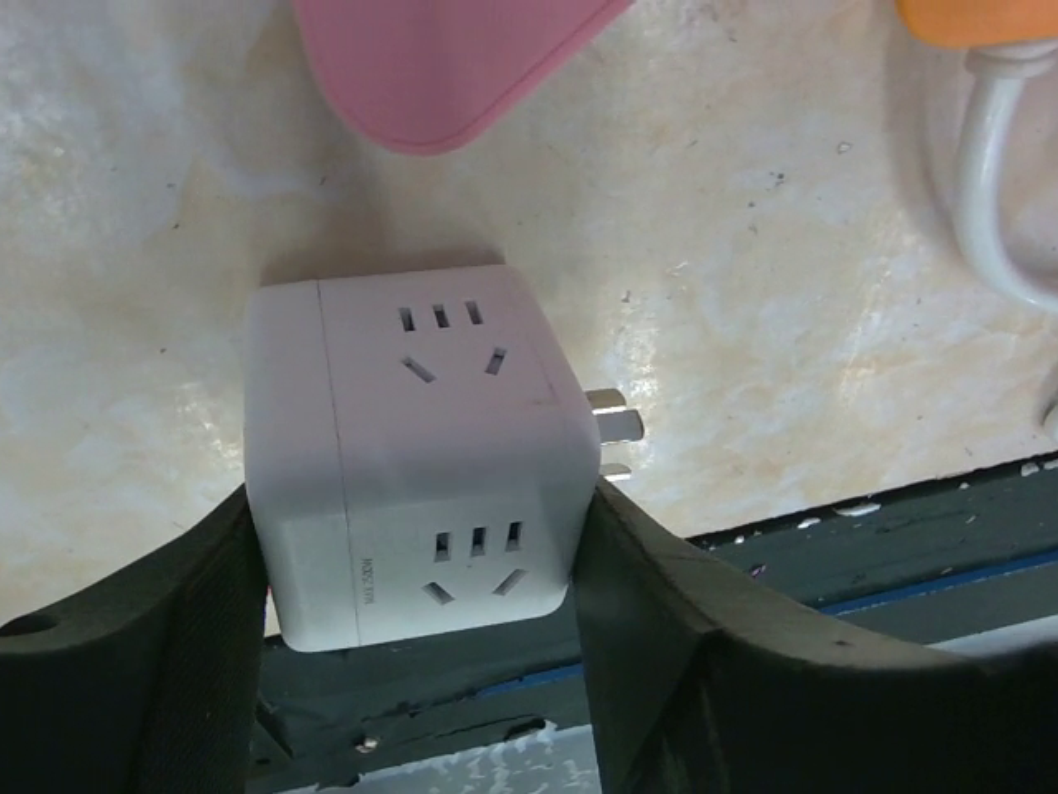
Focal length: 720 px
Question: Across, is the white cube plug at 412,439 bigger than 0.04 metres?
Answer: yes

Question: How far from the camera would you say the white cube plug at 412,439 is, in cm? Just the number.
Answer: 11.4

